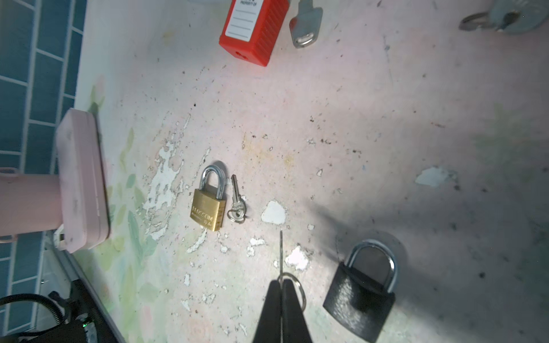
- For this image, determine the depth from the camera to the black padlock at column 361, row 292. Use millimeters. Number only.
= 108
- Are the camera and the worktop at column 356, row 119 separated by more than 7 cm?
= Yes.
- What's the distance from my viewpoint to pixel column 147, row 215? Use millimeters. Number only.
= 240
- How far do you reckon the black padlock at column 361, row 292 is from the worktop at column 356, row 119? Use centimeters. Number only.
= 9.5
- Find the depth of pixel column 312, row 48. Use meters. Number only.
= 0.136
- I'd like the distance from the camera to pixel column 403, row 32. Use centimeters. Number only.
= 11.0
